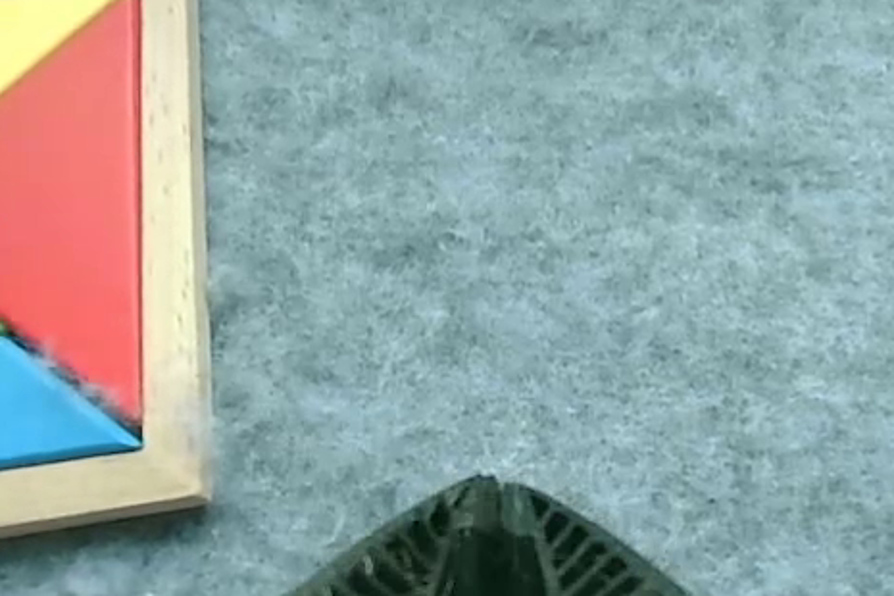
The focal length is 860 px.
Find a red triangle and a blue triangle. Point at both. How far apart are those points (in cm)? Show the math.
Red triangle: pixel (31, 193), depth ≈ 16.4 cm
Blue triangle: pixel (2, 414), depth ≈ 14.8 cm
Offset in the image plane ≈ 4.1 cm
Depth offset = 16.4 − 14.8 = 1.6 cm
Total distance = √(offset in the image plane² + depth offset²) = √(4.1² + 1.6²) = 4.4 cm
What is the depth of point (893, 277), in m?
0.179
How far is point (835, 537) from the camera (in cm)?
15.9
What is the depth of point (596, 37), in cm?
19.8
